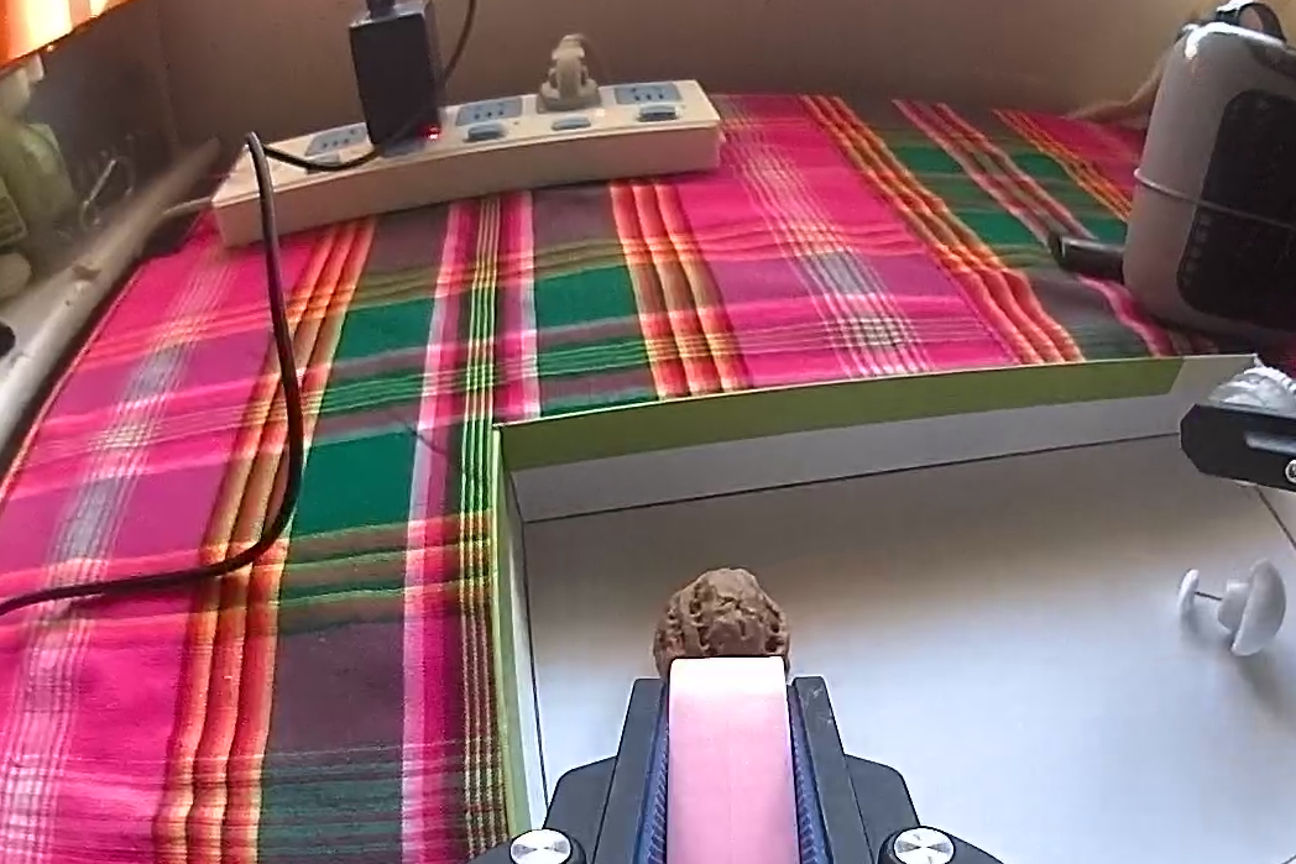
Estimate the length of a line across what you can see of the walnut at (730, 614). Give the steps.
Actual size ≈ 2.5 cm
Endpoints: (656, 625), (780, 608)
Size in pixels = √((780 − 656)² + (625 − 608)²) = 125 px
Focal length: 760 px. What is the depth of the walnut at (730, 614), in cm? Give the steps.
Distance from the camera = focal length × actual size / size in pixels = 760 × 2.5 / 125 = 15.2 cm
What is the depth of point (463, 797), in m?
0.148
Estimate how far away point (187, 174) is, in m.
0.387
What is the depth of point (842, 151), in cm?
37.2
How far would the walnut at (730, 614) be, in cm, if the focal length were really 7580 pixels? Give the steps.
Distance from the camera = focal length × actual size / size in pixels = 7580 × 2.5 / 125 = 151.6 cm
